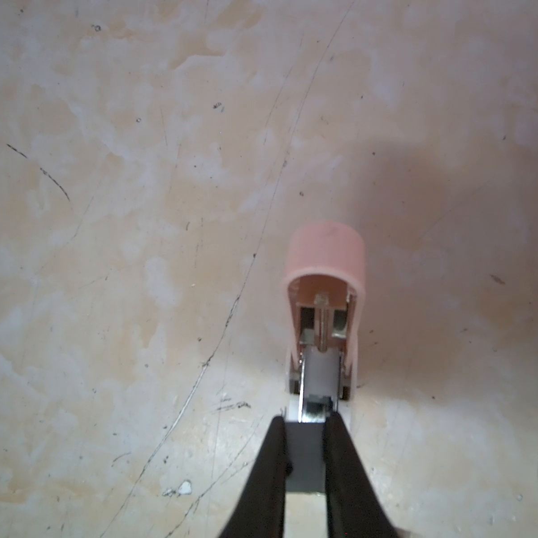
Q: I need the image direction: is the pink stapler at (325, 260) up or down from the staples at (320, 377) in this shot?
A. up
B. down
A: A
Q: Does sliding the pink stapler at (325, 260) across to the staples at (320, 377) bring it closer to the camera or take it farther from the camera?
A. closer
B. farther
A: B
